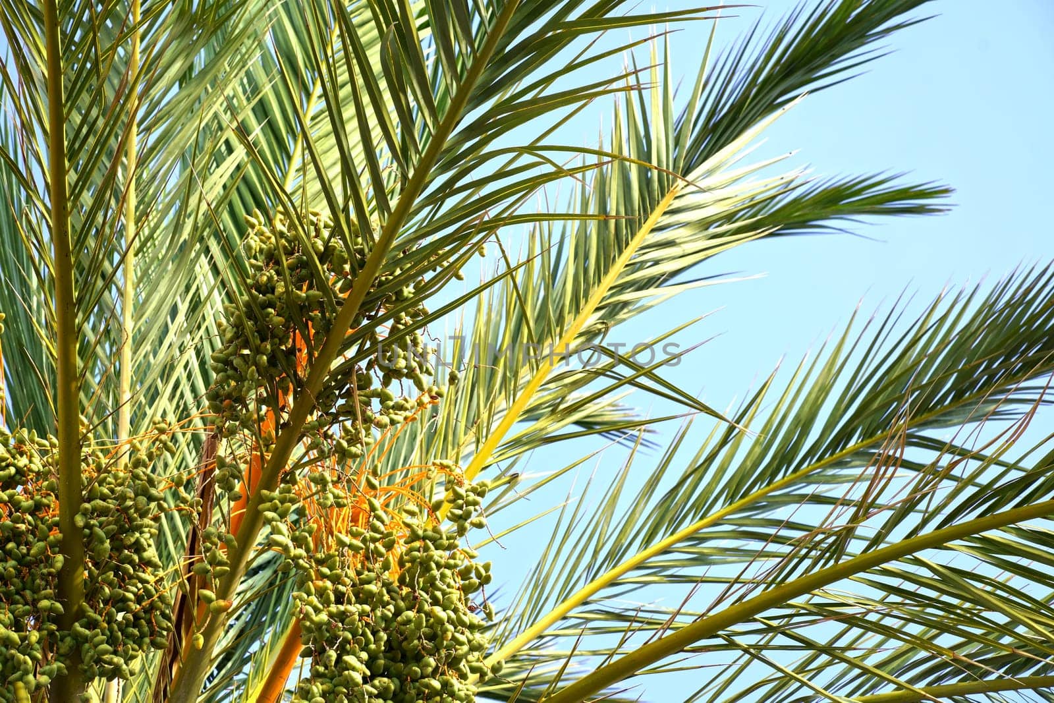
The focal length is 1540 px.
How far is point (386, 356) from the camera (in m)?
2.511
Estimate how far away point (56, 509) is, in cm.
267.4
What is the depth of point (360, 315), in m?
2.490
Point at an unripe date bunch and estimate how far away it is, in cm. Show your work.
Pixel: (303, 323)
Endpoints: (246, 218), (381, 429)
Size in the image = √((381 - 246)² + (429 - 218)²) = 250 px
True size ≈ 41.0 cm
Depth = focal length × true size / size in the image = 1540 × 41.0 / 250 = 252.6 cm
